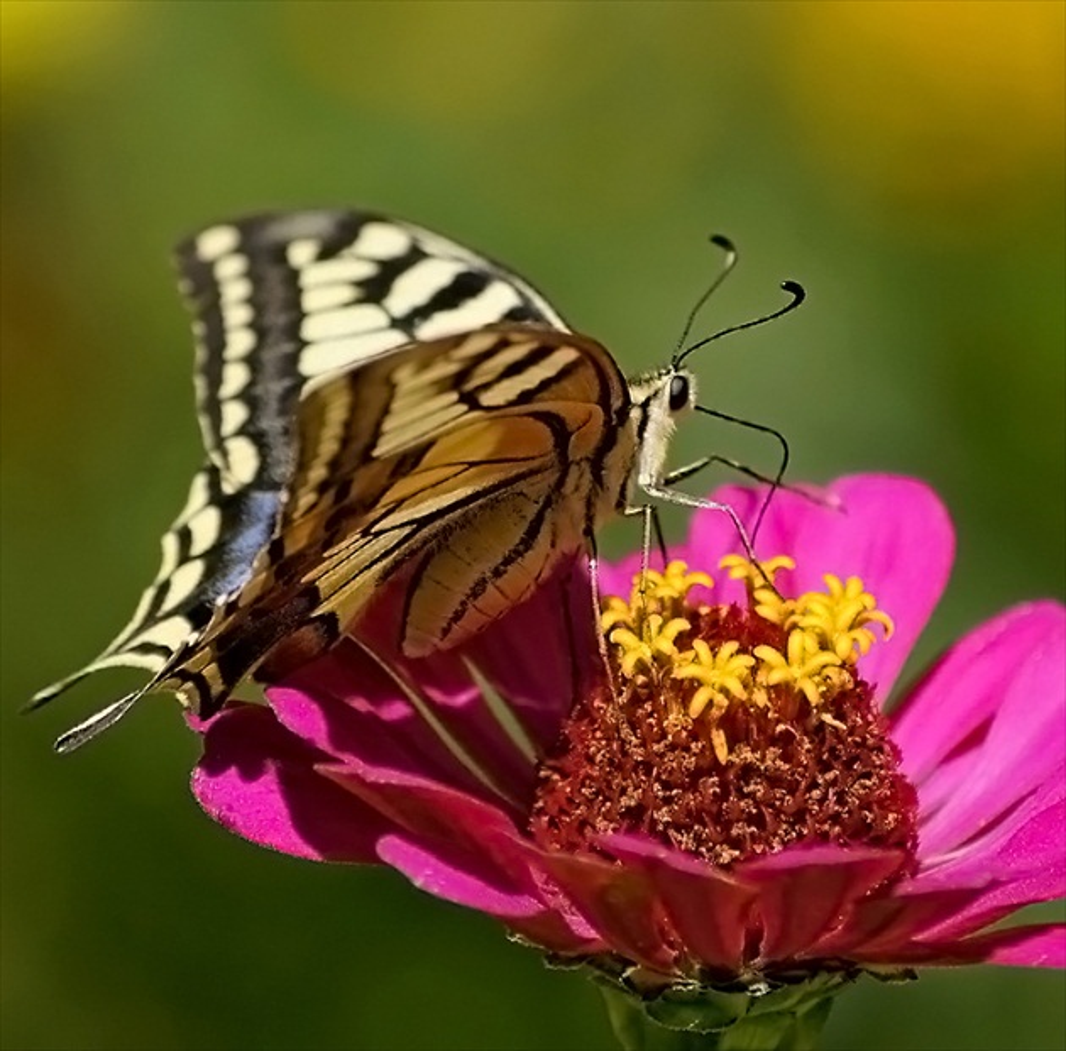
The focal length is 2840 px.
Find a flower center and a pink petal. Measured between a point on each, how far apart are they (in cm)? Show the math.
Flower center: pixel (731, 725), depth ≈ 19.9 cm
Pink petal: pixel (459, 847), depth ≈ 18.7 cm
Offset in the image plane ≈ 2.0 cm
Depth offset = 19.9 - 18.7 = 1.2 cm
Distance = √(offset in the image plane² + depth offset²) = √(2.0² + 1.2²) = 2.3 cm
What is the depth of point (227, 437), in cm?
21.2
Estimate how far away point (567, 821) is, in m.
0.200
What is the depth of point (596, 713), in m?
0.205
